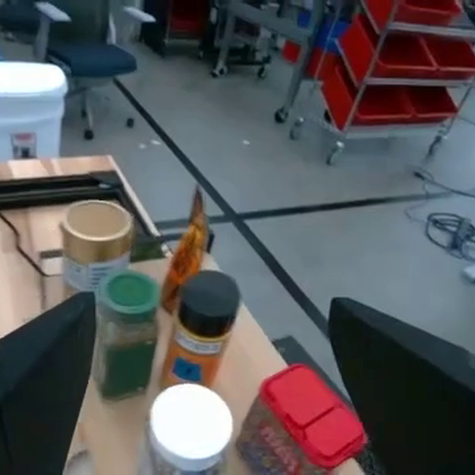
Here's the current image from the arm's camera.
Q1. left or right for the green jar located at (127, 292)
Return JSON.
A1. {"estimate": "left"}

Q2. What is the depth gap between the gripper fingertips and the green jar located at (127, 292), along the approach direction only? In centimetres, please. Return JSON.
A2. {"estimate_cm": 17.4}

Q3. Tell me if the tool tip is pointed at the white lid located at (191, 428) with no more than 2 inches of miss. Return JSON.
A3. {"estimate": false}

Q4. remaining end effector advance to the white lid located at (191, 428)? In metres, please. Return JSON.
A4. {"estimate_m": 0.083}

